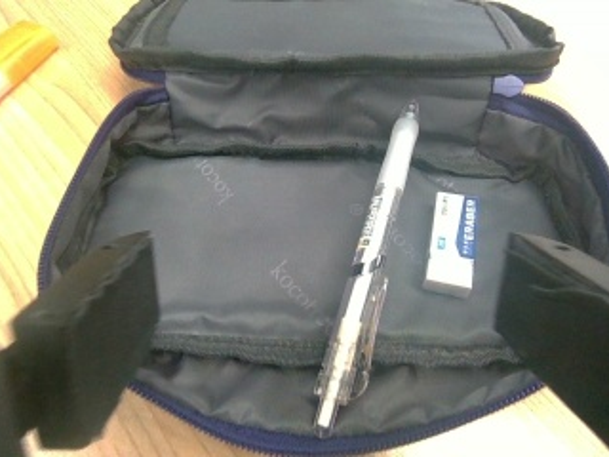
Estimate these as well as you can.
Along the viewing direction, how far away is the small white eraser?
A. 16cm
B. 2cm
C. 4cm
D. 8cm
A
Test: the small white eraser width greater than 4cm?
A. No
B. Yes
A
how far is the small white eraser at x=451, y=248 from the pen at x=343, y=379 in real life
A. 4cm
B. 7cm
B
